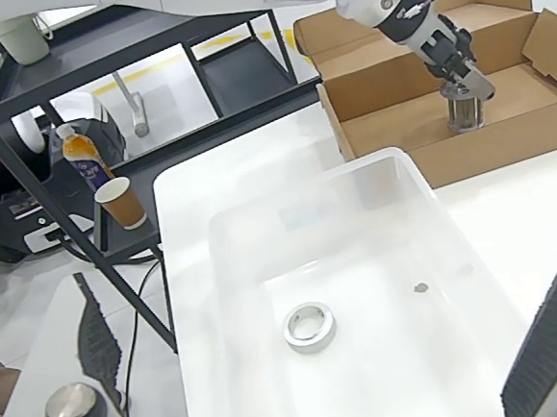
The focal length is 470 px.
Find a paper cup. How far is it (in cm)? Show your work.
Position in the image: (117, 196)
Edge pixels: (109, 181), (132, 228)
Span in the image = sqrt((132 - 109)^2 + (228 - 181)^2) = 52 px
Physical span ≈ 11.9 cm
Distance = focal length * physical span / span in the image = 470 * 11.9 / 52 = 107.6 cm
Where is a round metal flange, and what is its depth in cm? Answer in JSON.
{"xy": [310, 327], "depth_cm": 42.6}
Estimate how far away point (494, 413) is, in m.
0.33
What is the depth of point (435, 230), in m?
0.39
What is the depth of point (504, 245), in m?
0.43
